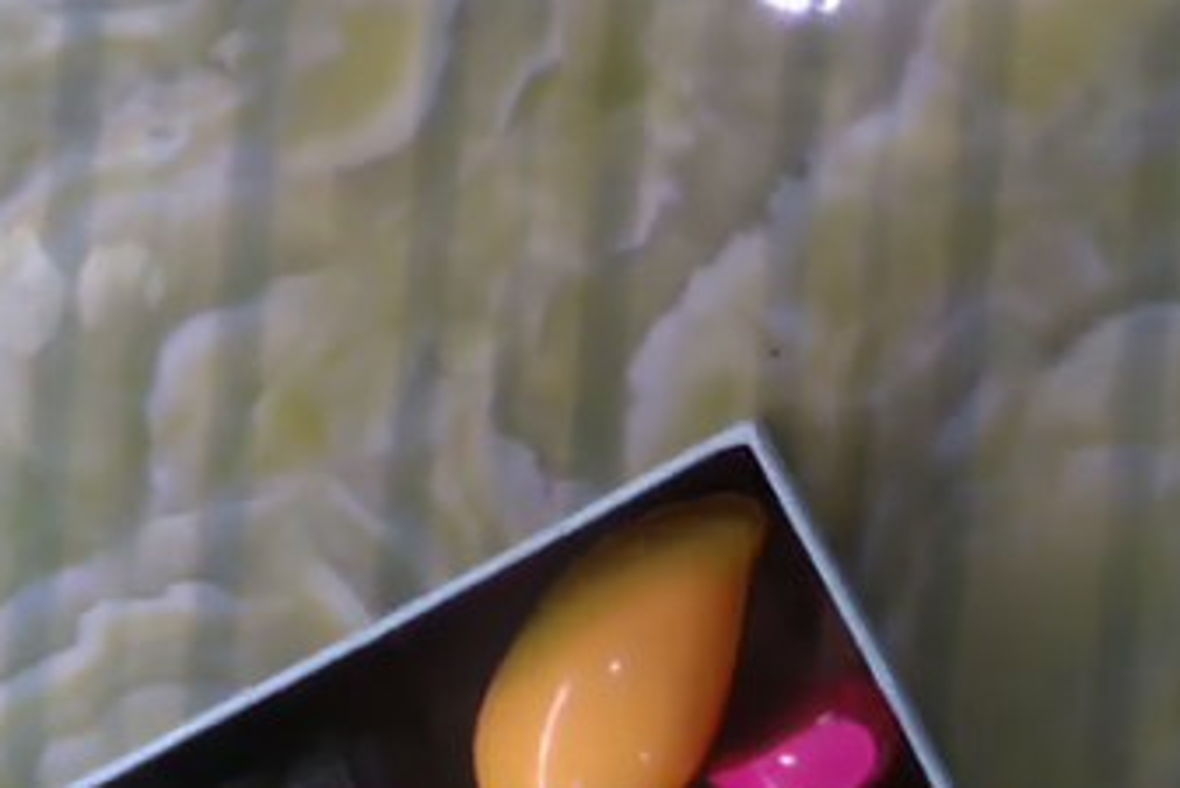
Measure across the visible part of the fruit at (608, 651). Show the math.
True span ≈ 4.3 cm
Edge pixels: (522, 628), (728, 683)
Span in pixels = √((728 - 522)² + (683 - 628)²) = 213 px
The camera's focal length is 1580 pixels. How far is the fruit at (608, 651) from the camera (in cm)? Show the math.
Depth = focal length × true span / span in pixels = 1580 × 4.3 / 213 = 31.9 cm
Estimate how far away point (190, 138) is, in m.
0.35
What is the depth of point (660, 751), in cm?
31.5
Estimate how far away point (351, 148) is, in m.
0.35
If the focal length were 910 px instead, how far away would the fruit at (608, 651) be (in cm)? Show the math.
Depth = focal length × true span / span in pixels = 910 × 4.3 / 213 = 18.4 cm
